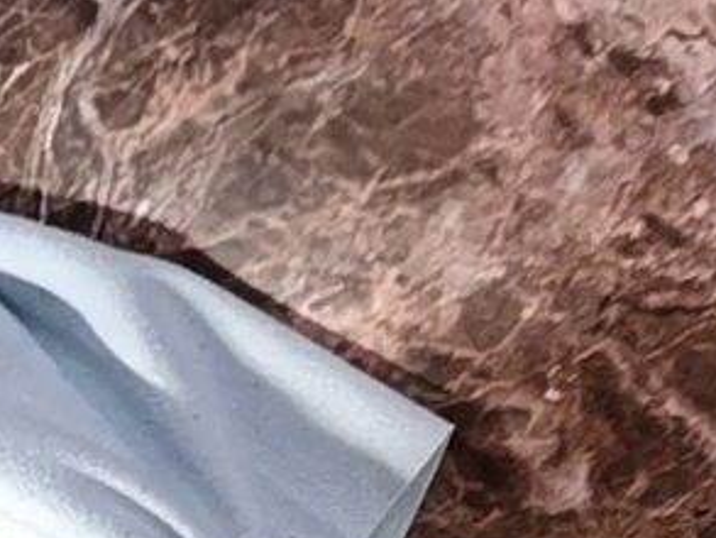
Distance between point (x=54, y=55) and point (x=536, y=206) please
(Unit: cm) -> 7.5 centimetres
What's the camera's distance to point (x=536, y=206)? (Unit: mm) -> 108 millimetres
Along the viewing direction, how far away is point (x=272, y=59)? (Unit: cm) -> 11.3 centimetres
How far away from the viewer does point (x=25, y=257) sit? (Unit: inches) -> 4.7 inches
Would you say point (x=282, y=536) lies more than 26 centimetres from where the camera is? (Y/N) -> N
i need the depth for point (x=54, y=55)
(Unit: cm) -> 12.0 centimetres
